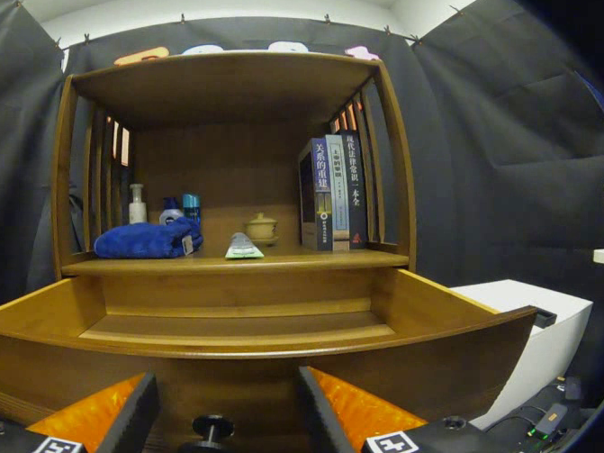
Question: Between the point at x=331, y=286 and the point at x=64, y=69, how much farther out is the latter? Reply in plain English.
Answer: Close to 54.3 cm.

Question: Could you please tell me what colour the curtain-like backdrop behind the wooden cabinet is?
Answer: The backdrop behind the cabinet is dark grey.

Question: Would you say the folded blue towel at x=147, y=240 lies more than 60 cm from where the camera is?
Answer: No.

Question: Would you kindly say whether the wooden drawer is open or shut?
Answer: It is open.

Question: distance from camera to the point at x=243, y=210? Reply in plain English.
Answer: The depth is 79.3 cm.

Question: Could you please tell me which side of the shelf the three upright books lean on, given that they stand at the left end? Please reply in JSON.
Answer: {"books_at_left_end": false, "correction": "The upright books stand at the right end of the shelf."}

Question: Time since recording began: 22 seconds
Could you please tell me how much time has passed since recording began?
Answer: 22 seconds have passed since recording began.

Question: So how far away from us is the point at x=313, y=91 in this picture? Reply in plain English.
Answer: 56.1 cm.

